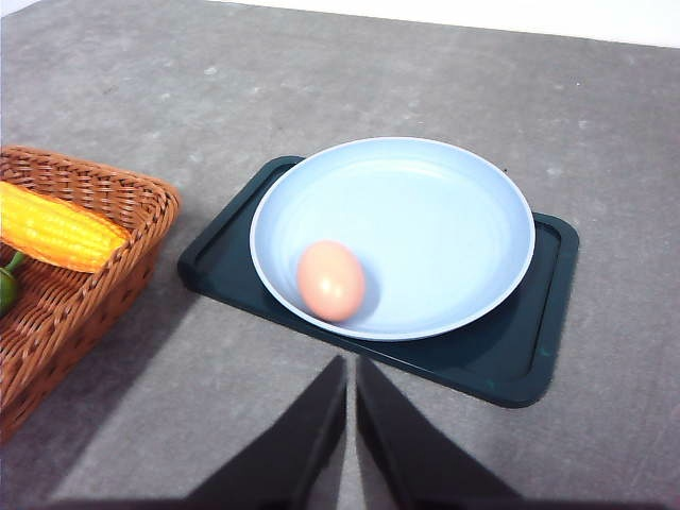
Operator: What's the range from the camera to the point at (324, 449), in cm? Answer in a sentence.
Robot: Looking through the camera, the point at (324, 449) is about 7.8 cm away.
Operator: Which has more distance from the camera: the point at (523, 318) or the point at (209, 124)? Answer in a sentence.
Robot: Of the point at (209, 124) and the point at (523, 318), the one sitting further away is the point at (209, 124).
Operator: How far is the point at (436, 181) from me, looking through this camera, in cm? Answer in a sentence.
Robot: The distance from the camera to the point at (436, 181) is 39.0 cm.
